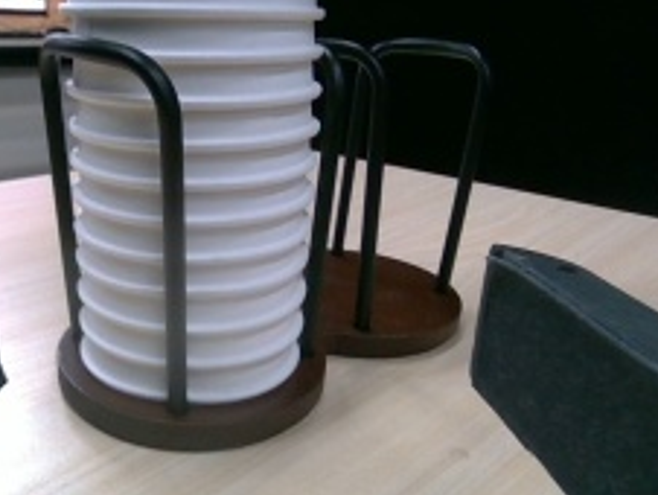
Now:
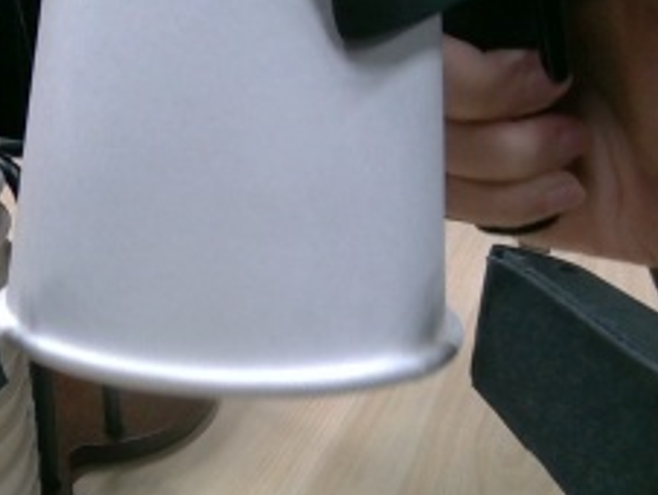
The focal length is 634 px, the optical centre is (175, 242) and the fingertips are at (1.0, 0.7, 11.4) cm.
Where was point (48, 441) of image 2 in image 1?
[310, 315]
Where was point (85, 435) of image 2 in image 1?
[337, 325]
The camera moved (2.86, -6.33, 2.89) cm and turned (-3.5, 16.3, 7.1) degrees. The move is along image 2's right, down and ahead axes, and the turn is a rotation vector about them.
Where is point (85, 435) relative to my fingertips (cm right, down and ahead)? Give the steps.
Match in image 1: (337, 325)
Lens distortion: small
Corrected for the turn = (337, 325) rotated by (3.5, -16.3, -7.1) degrees = (160, 275)
Shift in y = 275 - 435 = -160 px
Pixels from centre = 275 - 242 = 33 px
Depth = (focal length * move down - pixels from centre * move ahead) / shift = (634 * (-6.33) - 33 * 2.89) / (-160) = (-4013.22 - 95.37) / (-160) = -4108.59 / (-160) = 25.7 cm
Right of the camera = (x - centre x) * depth / focal length = (85 - 175) * 25.7 / 634 = -3.6 cm
Down from the camera = (y - centre y) * depth / focal length = (435 - 242) * 25.7 / 634 = 7.8 cm
From the fingertips = (right, down, depth) - fingertips = (-3.6, 7.8, 25.7) - (1.0, 0.7, 11.4) = (-4.6, 7.1, 14.3) cm
Between the fingers? no
